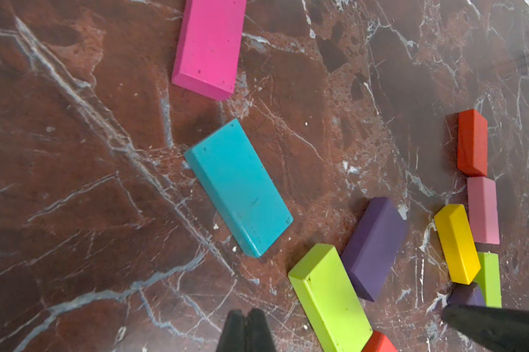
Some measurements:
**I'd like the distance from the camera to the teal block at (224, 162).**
13.6 cm from the camera.

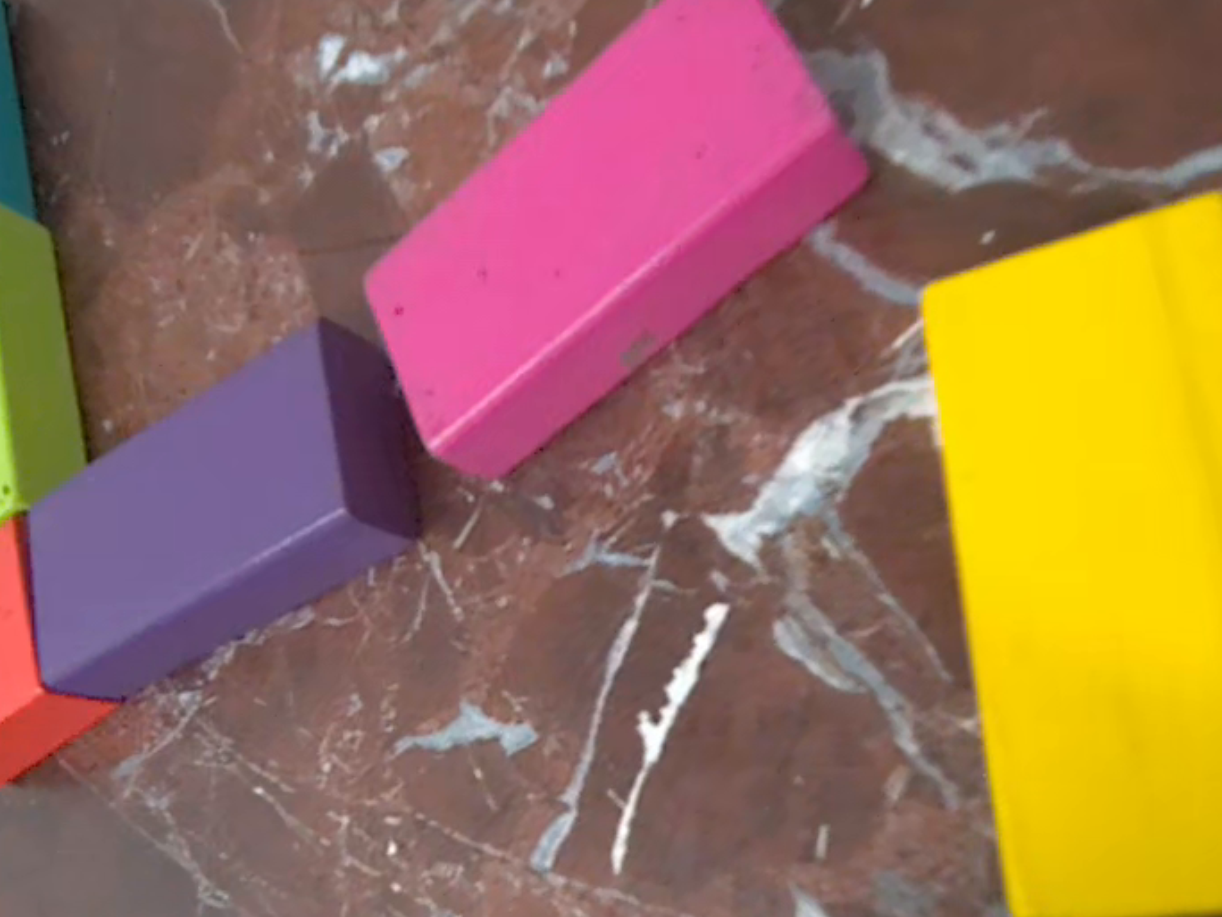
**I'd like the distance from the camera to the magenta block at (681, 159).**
13.8 cm from the camera.

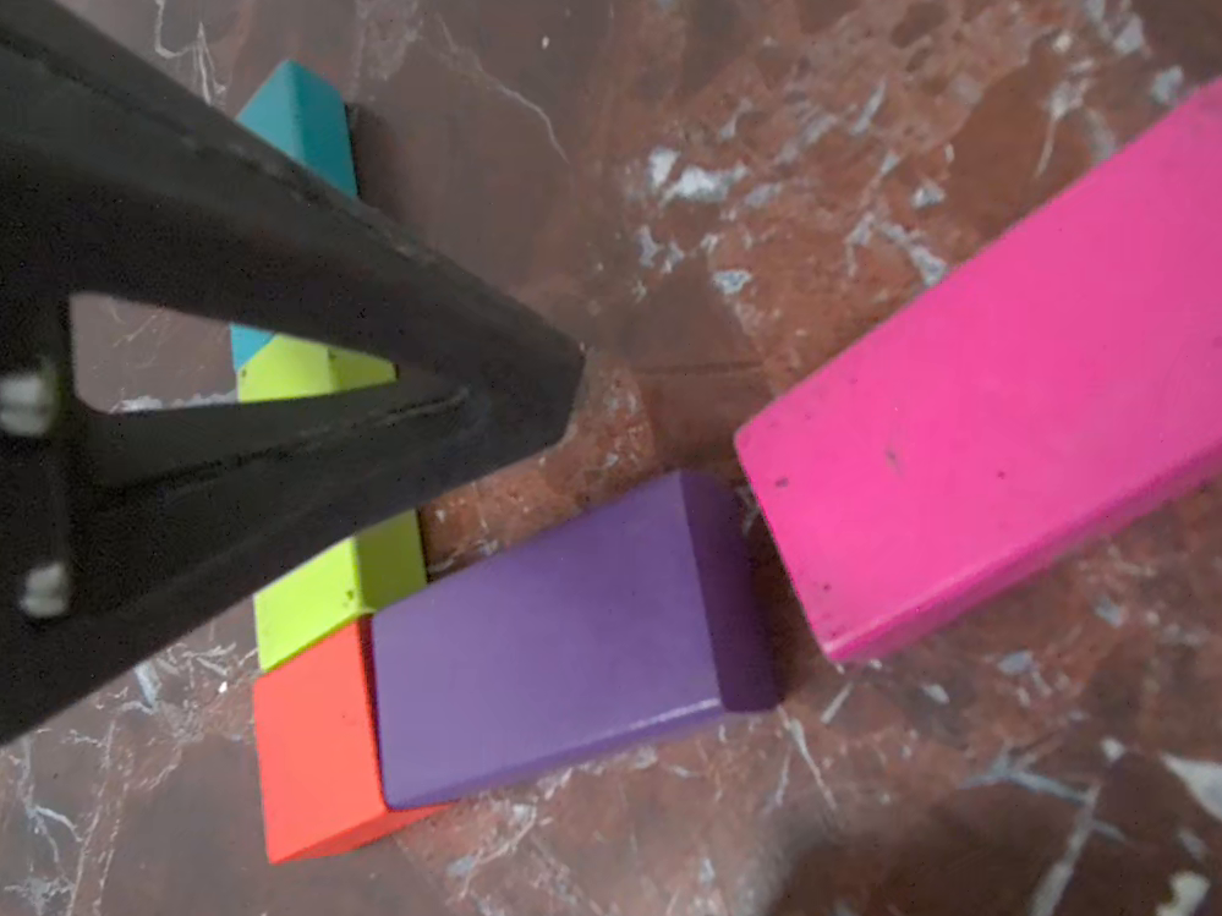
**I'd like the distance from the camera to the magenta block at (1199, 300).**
7.6 cm from the camera.

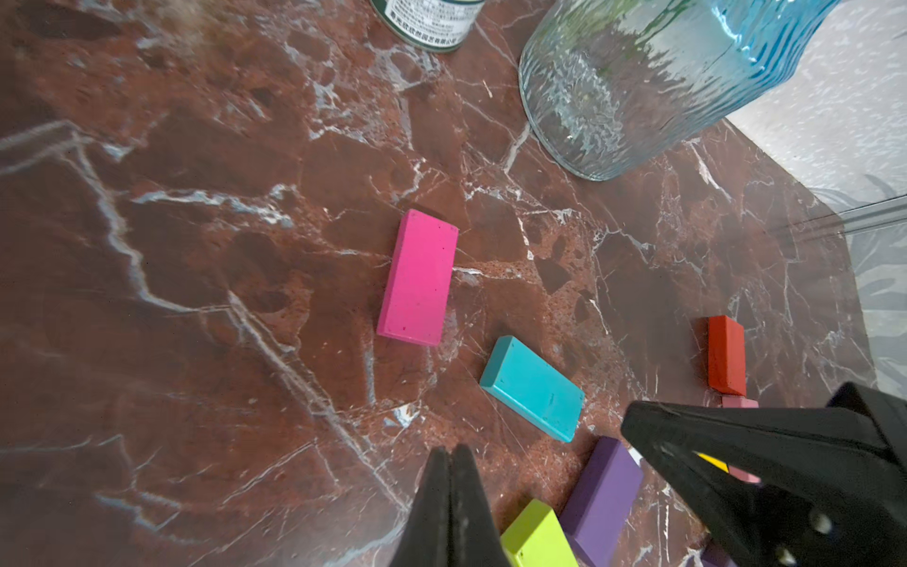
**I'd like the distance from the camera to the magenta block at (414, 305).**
15.1 cm from the camera.

